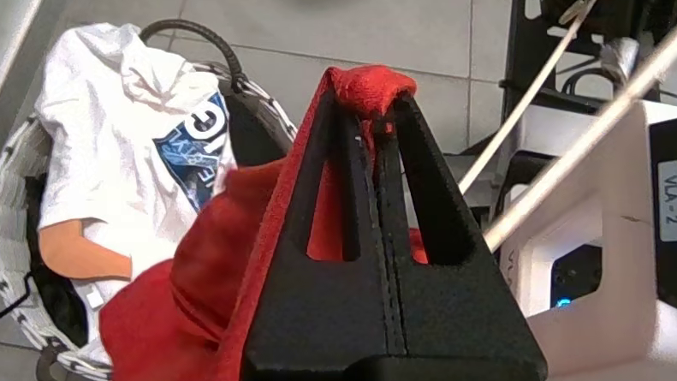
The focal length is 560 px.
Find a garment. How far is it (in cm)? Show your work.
Location: (129, 106)
Edges: (81, 219), (171, 54)
Size in pixels = sqrt((171 - 81)^2 + (219 - 54)^2) = 188 px
Actual size: about 21.6 cm
Distance from the camera = focal length * actual size / size in pixels = 560 * 21.6 / 188 = 64.3 cm
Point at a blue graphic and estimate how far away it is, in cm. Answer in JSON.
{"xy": [190, 147], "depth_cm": 65.6}
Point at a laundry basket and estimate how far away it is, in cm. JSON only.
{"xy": [23, 162], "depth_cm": 66.3}
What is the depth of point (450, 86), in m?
1.124
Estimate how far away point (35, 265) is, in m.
0.638
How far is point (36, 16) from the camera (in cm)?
105.7
